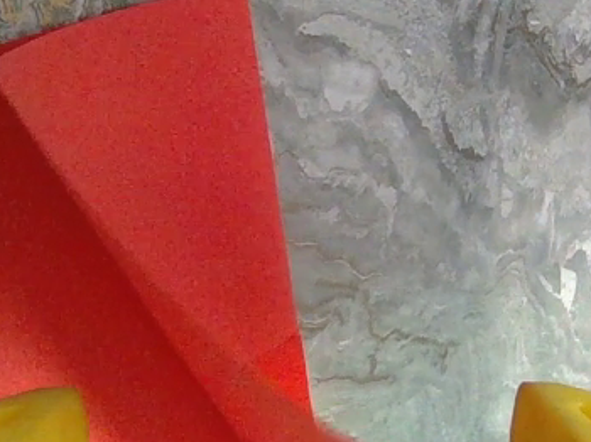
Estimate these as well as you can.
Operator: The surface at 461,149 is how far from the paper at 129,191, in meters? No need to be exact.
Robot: 0.15m or so.
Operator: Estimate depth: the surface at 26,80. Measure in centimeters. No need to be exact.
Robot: I'd say 12cm.
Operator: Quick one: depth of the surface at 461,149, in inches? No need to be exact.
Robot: 10in or so.
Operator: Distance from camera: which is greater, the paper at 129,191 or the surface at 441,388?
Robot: My answer is the surface at 441,388.
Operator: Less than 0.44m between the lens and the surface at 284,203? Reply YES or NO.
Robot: YES
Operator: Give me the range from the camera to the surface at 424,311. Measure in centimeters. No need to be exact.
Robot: Roughly 25cm.
